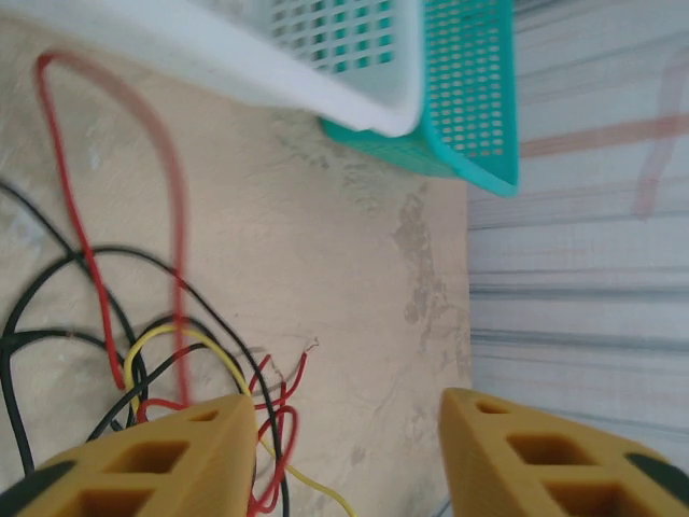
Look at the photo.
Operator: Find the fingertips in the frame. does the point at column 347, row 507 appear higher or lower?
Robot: The point at column 347, row 507 is lower in the frame.
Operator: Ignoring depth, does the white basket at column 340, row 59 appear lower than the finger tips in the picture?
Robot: No.
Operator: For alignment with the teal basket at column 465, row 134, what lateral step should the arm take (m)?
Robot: 0.139m right.
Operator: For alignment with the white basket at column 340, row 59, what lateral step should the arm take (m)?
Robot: 0.002m left.
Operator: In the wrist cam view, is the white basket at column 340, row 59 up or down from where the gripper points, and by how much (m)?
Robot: 0.067m up relative to the gripper axis.
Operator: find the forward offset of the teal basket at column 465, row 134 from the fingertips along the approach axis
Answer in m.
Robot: The teal basket at column 465, row 134: 0.423m.
